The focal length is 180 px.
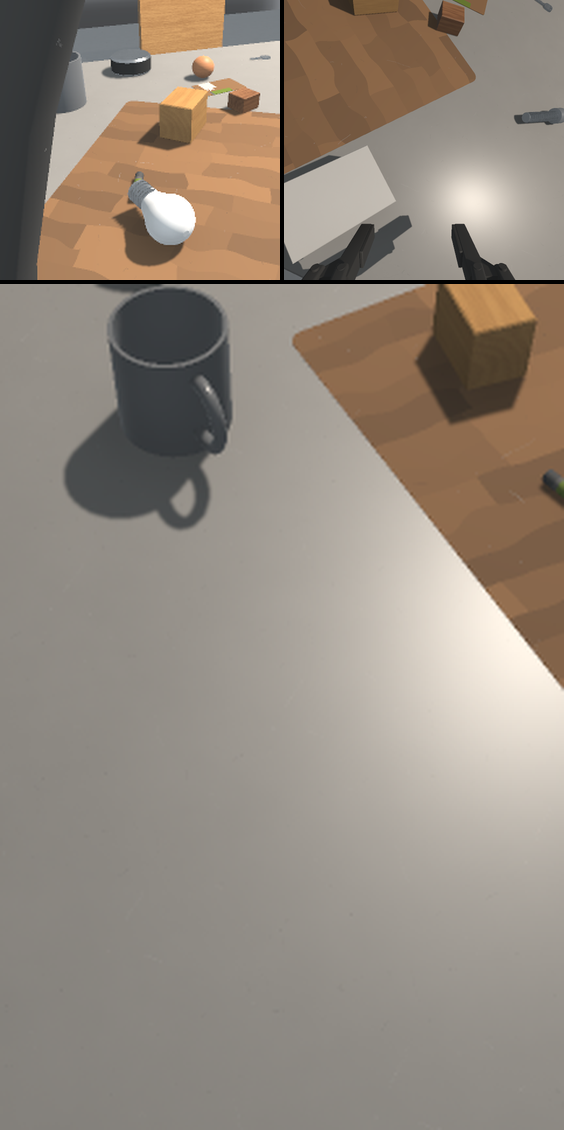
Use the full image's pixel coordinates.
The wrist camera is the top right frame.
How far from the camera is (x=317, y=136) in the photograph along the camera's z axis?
201mm

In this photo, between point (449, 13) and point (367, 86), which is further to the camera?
point (449, 13)

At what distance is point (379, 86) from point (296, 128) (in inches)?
4.26

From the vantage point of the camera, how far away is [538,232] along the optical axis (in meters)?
0.235

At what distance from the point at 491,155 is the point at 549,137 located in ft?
0.380

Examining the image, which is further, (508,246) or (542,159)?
(542,159)

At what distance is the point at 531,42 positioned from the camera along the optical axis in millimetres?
346

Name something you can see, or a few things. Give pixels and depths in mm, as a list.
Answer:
- block (332, 201): 126 mm
- key (545, 5): 389 mm
- bolt (549, 115): 275 mm

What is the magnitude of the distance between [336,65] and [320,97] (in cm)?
4.9

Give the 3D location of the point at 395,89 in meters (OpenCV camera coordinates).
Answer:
(-0.039, -0.069, 0.243)

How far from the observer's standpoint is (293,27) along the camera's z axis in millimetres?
232

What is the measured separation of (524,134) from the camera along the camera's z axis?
277 millimetres

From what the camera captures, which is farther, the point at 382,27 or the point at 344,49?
the point at 382,27

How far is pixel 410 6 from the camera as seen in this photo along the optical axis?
0.293 meters

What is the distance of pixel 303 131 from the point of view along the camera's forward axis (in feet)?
0.653

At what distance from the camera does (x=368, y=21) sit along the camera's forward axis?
26.4 centimetres

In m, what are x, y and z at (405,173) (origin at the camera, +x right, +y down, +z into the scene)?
(-0.022, 0.040, 0.214)

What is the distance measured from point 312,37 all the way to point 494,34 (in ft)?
0.965
